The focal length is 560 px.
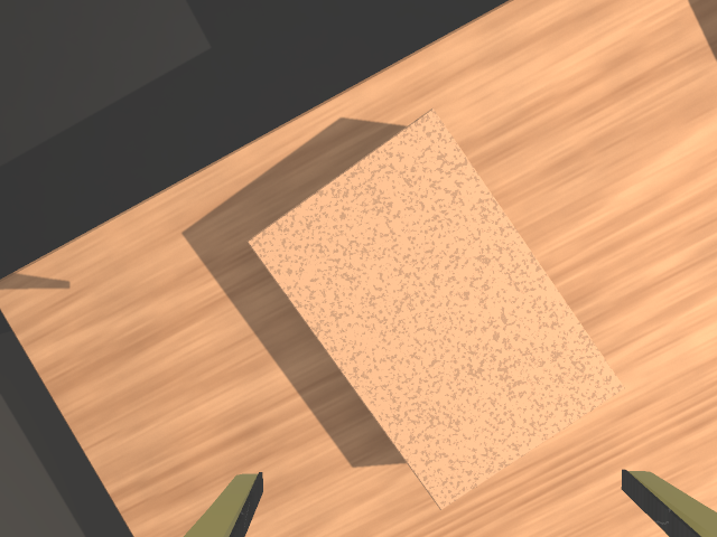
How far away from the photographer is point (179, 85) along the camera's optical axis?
112.1 centimetres

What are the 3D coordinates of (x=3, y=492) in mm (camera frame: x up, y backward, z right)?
(-251, -624, -395)

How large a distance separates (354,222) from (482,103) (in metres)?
0.136

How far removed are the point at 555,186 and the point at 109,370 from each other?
0.339 meters

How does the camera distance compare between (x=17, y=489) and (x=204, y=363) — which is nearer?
(x=204, y=363)

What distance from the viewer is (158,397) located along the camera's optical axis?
40.1 centimetres

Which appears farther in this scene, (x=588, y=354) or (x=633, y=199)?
(x=633, y=199)

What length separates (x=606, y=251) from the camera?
1.269 feet

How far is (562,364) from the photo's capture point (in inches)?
12.77

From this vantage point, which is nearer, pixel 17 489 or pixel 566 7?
pixel 566 7

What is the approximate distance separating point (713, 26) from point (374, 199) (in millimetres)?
264

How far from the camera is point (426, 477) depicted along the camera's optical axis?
0.332 meters

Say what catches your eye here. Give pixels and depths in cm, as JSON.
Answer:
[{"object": "box", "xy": [436, 310], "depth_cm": 32.3}]

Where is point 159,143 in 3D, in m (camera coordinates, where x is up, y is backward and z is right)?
(0.253, -1.132, -0.402)

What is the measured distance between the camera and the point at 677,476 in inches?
15.73

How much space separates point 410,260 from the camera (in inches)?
12.62

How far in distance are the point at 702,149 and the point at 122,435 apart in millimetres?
452

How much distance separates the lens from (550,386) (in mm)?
326
